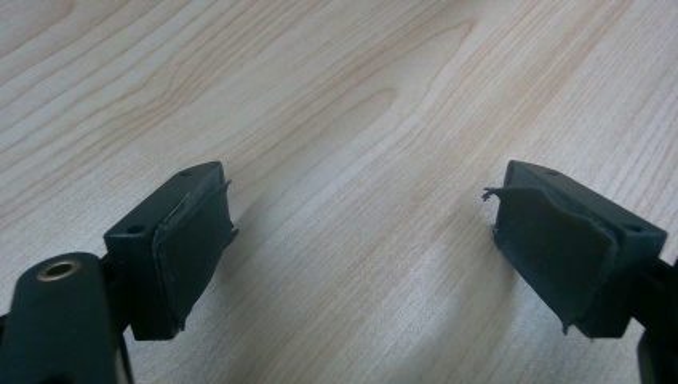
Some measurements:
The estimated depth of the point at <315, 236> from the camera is 10.3cm.
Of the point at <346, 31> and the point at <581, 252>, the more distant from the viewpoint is the point at <346, 31>.
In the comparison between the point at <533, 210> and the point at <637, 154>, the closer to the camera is the point at <533, 210>.
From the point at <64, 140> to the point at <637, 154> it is 19.1cm.
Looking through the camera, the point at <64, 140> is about 11.5cm away.
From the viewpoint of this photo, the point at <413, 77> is 12.6cm away.
